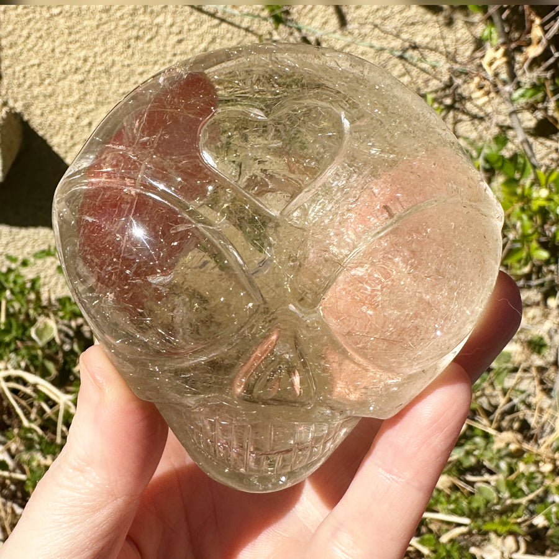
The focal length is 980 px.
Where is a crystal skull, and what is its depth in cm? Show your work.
Pixel: (276, 252)
Edges: (74, 162), (466, 336)
Apparent size = √((466 - 74)² + (336 - 162)²) = 429 px
Physical size ≈ 9.2 cm
Distance from the camera = focal length × physical size / apparent size = 980 × 9.2 / 429 = 21.0 cm
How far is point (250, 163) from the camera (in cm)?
21.3
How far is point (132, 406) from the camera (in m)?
0.218
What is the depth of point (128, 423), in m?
0.218
